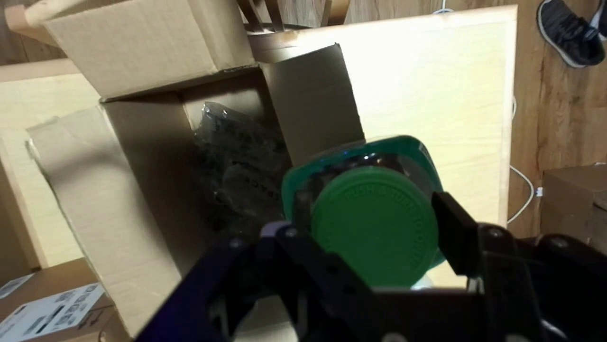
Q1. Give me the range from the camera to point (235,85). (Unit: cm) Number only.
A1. 56

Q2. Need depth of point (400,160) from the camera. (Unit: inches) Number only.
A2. 7

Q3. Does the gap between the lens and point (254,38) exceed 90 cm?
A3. nope

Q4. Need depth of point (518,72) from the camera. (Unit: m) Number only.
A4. 1.40

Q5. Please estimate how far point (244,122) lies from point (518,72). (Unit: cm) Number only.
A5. 131

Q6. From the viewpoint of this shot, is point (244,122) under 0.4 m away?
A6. nope

